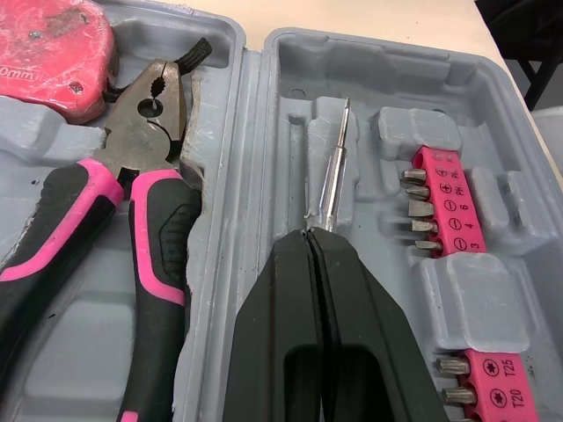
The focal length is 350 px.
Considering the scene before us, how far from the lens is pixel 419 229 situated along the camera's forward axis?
120mm

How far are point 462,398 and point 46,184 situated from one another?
136 millimetres

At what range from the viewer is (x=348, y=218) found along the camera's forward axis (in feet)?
0.367

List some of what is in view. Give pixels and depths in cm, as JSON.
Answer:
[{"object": "pink bit strips", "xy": [444, 212], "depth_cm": 12.0}]

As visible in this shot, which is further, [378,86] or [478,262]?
[378,86]

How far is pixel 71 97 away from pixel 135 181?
47 millimetres

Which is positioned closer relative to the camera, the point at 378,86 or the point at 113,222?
the point at 113,222

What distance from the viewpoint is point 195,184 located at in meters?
0.121

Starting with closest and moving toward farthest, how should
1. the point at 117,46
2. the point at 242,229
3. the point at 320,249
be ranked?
1. the point at 320,249
2. the point at 242,229
3. the point at 117,46

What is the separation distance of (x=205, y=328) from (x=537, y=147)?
14.4 centimetres

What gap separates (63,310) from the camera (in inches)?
3.93

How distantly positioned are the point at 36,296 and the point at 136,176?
4.5 cm

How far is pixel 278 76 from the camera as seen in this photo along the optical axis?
0.143 meters

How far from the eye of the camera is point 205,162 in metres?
0.118

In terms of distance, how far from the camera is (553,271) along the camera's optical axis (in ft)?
0.384

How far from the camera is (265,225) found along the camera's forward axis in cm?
10.5

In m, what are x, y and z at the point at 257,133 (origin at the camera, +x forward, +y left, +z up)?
(0.125, 0.008, 0.028)

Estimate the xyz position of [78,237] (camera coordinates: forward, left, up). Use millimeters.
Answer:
(100, 58, -7)
